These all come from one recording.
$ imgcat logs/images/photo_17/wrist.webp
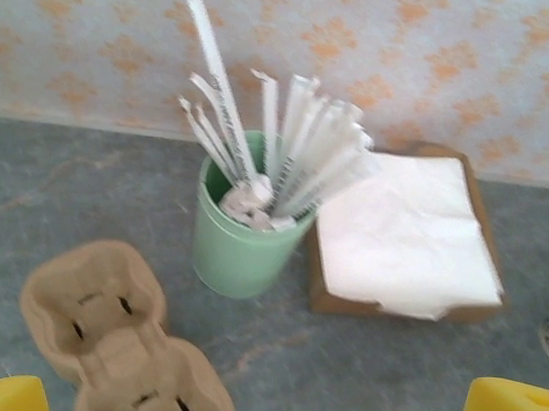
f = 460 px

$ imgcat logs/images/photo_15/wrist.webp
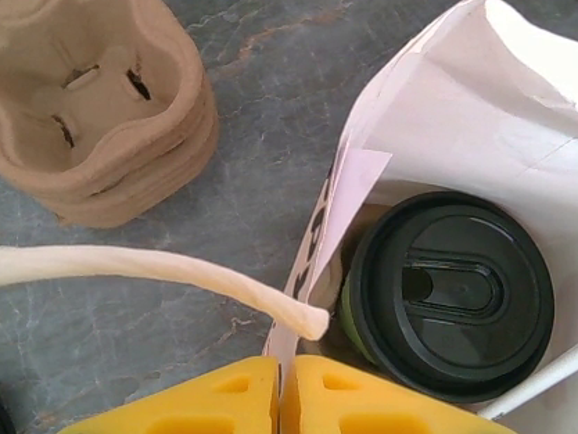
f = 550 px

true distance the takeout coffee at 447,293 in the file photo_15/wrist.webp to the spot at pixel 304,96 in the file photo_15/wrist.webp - 19.3 cm
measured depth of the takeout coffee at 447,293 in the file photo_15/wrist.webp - 22.0 cm
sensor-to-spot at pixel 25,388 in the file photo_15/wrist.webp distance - 32.7 cm
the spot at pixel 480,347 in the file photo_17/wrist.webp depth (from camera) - 52.8 cm
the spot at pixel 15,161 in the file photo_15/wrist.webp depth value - 23.3 cm
